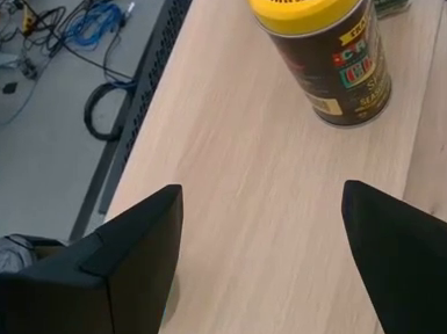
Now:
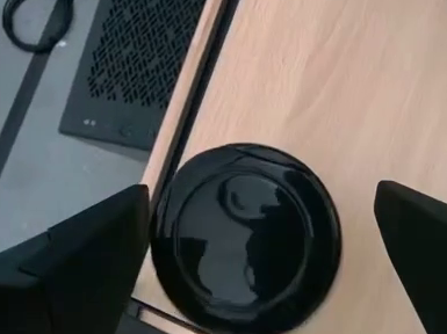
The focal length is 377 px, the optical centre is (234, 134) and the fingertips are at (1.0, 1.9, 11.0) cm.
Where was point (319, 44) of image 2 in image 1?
[187, 151]
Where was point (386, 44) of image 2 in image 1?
[228, 148]
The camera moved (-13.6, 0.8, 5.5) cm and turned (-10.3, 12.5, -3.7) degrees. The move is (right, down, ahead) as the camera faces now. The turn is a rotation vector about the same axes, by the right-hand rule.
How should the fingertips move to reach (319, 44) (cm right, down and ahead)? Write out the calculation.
Match in image 1: (187, 151)
Lens distortion: small
With the camera's turn undone = (187, 151) rotated by (10.3, -12.5, 3.7) degrees = (100, 76)
Shift in x = 100 - 319 = -219 px
Pixels from centre = 100 - 234 = -134 px
Depth = (focal length * move right - pixels from centre * move ahead) / shift = (377 * (-13.6) - (-134) * 5.5) / (-219) = (-5127.2 - (-737)) / (-219) = -4390.2 / (-219) = 20.0 cm
Right of the camera = (x - centre x) * depth / focal length = (319 - 234) * 20.0 / 377 = 4.5 cm
Down from the camera = (y - centre y) * depth / focal length = (44 - 134) * 20.0 / 377 = -4.8 cm
From the fingertips = (right, down, depth) - fingertips = (4.5, -4.8, 20.0) - (1.0, 1.9, 11.0) = (3.5, -6.7, 9.0) cm
If I closed now, would that point be between the fingertips? no
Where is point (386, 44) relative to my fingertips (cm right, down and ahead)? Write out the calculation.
Match in image 1: (228, 148)
Lens distortion: small
With the camera's turn undone = (228, 148) rotated by (10.3, -12.5, 3.7) degrees = (145, 76)
Shift in x = 145 - 386 = -241 px
Pixels from centre = 145 - 234 = -89 px
Depth = (focal length * move right - pixels from centre * move ahead) / shift = (377 * (-13.6) - (-89) * 5.5) / (-241) = (-5127.2 - (-489.5)) / (-241) = -4637.7 / (-241) = 19.2 cm
Right of the camera = (x - centre x) * depth / focal length = (386 - 234) * 19.2 / 377 = 7.7 cm
Down from the camera = (y - centre y) * depth / focal length = (44 - 134) * 19.2 / 377 = -4.6 cm
From the fingertips = (right, down, depth) - fingertips = (7.7, -4.6, 19.2) - (1.0, 1.9, 11.0) = (6.7, -6.5, 8.2) cm
If I closed now, would that point be between the fingertips? no
